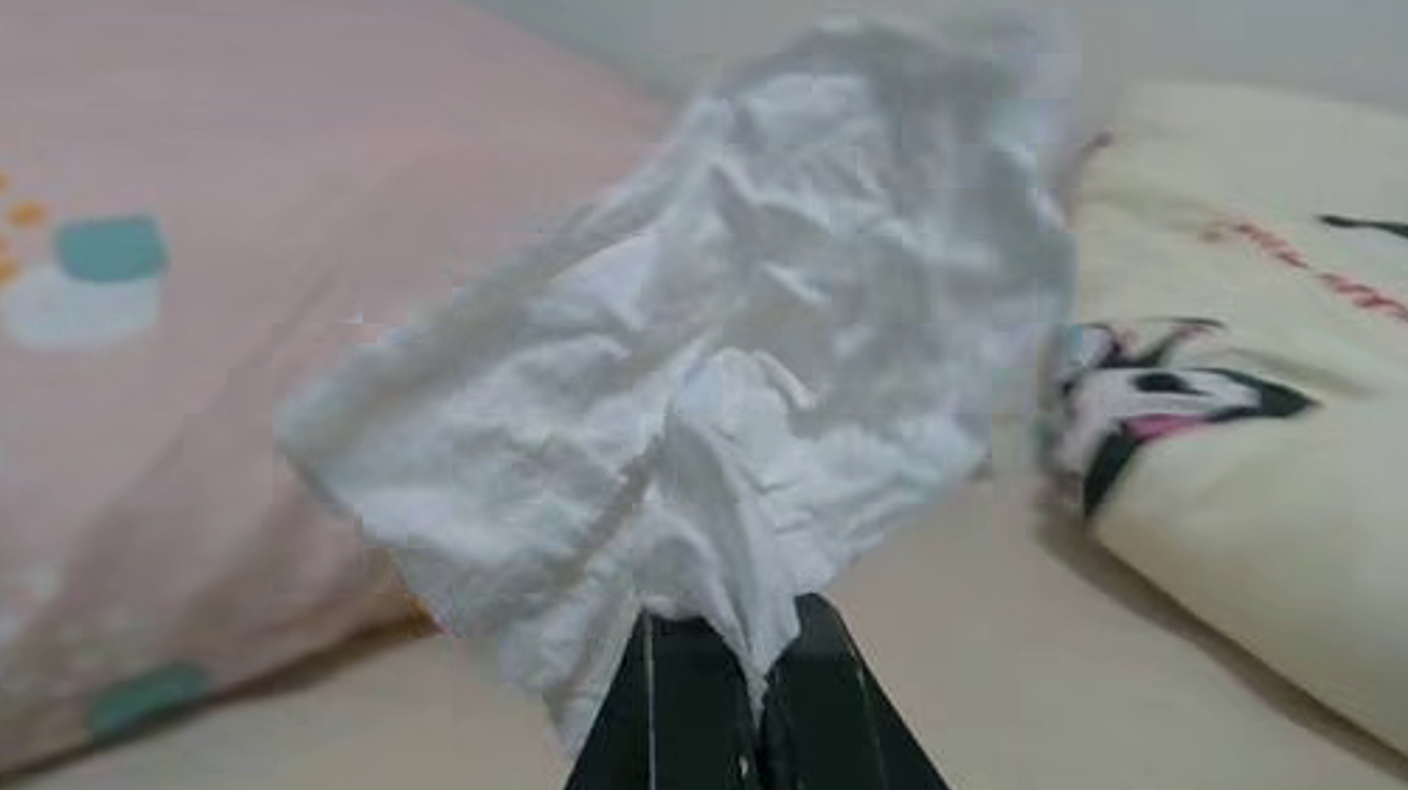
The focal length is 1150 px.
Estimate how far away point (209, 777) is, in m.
0.273
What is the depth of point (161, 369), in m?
0.273
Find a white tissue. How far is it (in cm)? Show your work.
Pixel: (698, 400)
Endpoints: (432, 612), (1037, 164)
Span in pixels = √((1037 − 432)² + (612 − 164)²) = 753 px
Physical span ≈ 7.3 cm
Distance from the camera = focal length × physical span / span in pixels = 1150 × 7.3 / 753 = 11.1 cm
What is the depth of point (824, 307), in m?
0.115
